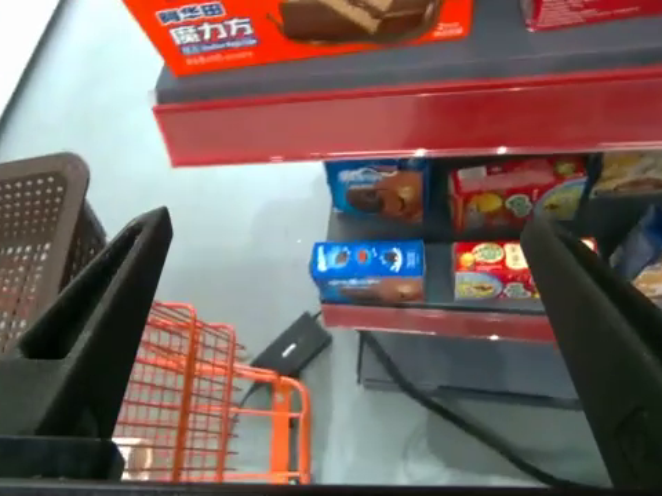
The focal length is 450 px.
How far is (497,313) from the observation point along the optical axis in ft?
1.843

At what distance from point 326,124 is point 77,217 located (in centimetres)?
20.0

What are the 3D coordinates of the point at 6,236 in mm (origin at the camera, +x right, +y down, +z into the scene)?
(-292, -11, 395)

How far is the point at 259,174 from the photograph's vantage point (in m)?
1.299

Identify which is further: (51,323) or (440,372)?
(440,372)

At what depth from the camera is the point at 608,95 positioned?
21.6 centimetres

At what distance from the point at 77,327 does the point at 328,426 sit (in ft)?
3.001

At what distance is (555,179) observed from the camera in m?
0.520

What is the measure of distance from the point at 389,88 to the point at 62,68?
1850mm

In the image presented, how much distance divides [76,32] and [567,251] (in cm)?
210.9

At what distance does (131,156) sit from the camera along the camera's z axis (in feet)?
4.649

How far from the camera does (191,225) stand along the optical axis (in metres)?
1.265

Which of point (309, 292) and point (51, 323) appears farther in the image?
point (309, 292)

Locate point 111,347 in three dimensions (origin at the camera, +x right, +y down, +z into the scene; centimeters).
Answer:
(-4.4, 2.0, 8.9)

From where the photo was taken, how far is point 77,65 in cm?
165.0

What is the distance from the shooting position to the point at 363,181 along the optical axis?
580 mm

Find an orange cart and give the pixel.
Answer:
(214,400)

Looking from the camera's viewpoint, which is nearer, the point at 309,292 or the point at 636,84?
the point at 636,84
